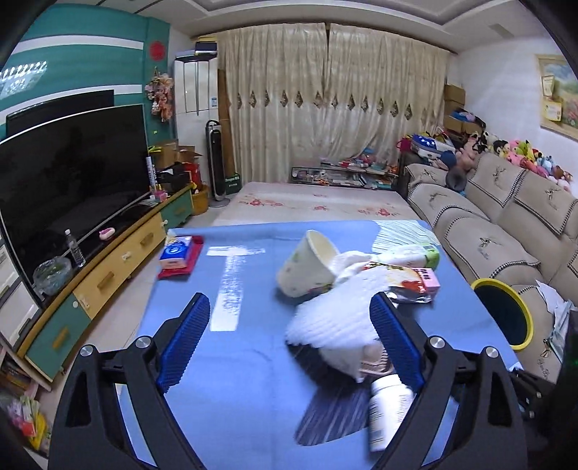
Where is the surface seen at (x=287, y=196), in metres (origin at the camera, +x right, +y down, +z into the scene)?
(-0.001, -0.427, 2.219)

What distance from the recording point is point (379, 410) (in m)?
0.15

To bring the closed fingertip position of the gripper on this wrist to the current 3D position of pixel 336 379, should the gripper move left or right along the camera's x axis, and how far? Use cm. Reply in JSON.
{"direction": "right", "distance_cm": 6.0}

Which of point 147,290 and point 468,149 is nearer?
point 147,290

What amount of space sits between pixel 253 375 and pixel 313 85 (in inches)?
114.50

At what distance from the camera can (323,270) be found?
0.934 ft

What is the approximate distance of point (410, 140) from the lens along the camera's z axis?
2.17 m

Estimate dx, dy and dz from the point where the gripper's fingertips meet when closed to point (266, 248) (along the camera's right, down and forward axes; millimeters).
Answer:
(-41, -14, 322)

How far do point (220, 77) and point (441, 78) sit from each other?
9.501 feet

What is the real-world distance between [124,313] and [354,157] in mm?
2929

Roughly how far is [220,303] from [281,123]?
2710mm

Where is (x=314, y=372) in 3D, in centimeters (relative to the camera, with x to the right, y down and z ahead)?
(3.3, 16.3, 23.4)

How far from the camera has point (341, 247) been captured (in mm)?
449

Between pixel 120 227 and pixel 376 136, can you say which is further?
pixel 376 136

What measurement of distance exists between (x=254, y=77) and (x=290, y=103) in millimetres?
591

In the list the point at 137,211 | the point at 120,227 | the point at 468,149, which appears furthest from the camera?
the point at 468,149

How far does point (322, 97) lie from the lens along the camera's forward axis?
91.70 inches

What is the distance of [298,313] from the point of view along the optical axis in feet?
0.93

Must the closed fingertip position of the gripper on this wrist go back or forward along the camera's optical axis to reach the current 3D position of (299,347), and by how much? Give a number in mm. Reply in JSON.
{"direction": "forward", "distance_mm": 135}

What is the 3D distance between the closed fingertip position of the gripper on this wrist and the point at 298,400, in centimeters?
16.6

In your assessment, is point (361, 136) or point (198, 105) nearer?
point (198, 105)

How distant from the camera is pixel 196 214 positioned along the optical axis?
2.20 metres

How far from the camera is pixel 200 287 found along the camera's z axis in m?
0.36

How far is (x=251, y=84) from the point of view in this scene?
7.504 ft

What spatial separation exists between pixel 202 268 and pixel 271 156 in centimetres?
262.5

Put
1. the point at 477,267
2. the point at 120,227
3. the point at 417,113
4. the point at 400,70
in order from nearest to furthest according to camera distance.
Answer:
the point at 477,267 < the point at 120,227 < the point at 400,70 < the point at 417,113

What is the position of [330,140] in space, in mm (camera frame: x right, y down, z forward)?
(559, -1262, 2643)
